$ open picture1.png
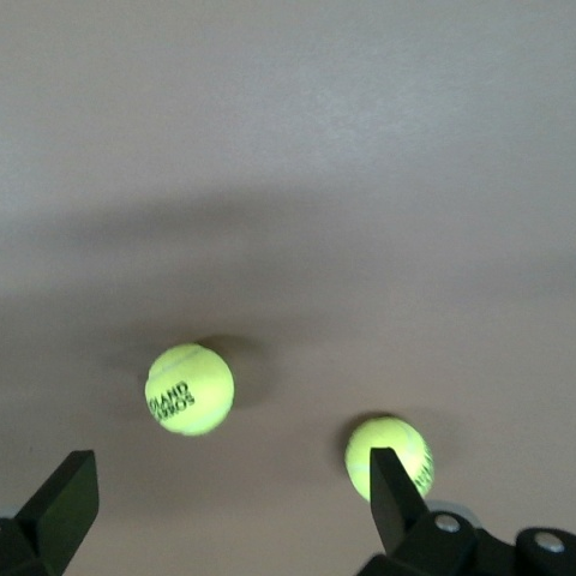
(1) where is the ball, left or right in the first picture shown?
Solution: left
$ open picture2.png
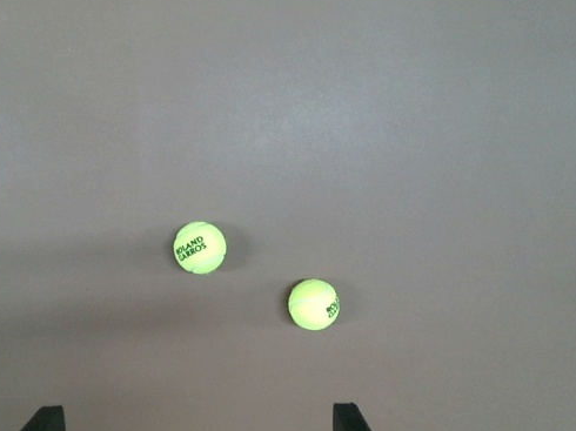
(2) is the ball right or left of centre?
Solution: left
